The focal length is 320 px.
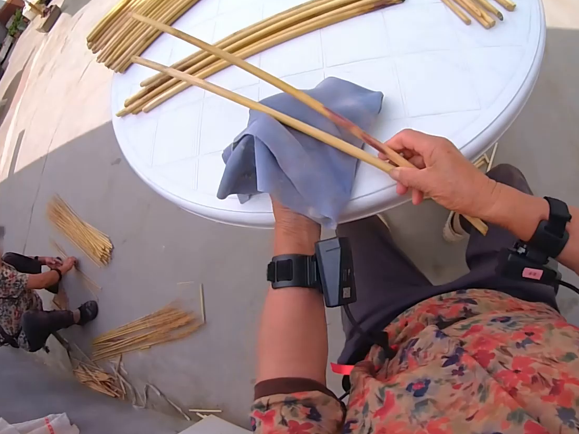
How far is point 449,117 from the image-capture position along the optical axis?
1.159ft

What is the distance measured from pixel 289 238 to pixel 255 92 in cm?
23.9

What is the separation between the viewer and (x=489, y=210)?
260 mm

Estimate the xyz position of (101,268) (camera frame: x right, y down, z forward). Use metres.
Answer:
(-1.049, 0.287, 1.552)

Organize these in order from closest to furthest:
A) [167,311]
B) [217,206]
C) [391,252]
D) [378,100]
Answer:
[378,100], [217,206], [391,252], [167,311]

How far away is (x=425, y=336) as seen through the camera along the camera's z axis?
30.9 cm

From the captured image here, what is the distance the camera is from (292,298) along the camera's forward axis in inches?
12.93

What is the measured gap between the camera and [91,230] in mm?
1602

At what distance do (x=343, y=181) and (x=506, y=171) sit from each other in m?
0.389

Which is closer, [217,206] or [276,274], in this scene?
[276,274]

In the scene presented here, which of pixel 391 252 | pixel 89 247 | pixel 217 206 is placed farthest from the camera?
pixel 89 247

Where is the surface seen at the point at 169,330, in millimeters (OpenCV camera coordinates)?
(-538, 504, 1302)

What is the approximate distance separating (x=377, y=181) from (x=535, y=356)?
25.9cm

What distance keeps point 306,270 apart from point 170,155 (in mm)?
307

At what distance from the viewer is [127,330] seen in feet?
4.685

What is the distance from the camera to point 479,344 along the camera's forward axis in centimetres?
24.6

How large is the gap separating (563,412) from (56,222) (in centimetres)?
243.1

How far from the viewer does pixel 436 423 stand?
0.178 meters

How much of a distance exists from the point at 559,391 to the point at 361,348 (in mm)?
358

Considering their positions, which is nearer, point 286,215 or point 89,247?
point 286,215

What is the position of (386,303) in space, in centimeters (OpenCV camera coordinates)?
(16.5, 15.0, 52.3)

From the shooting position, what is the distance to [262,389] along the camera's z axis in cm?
30.3

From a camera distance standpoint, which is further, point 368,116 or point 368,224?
point 368,224
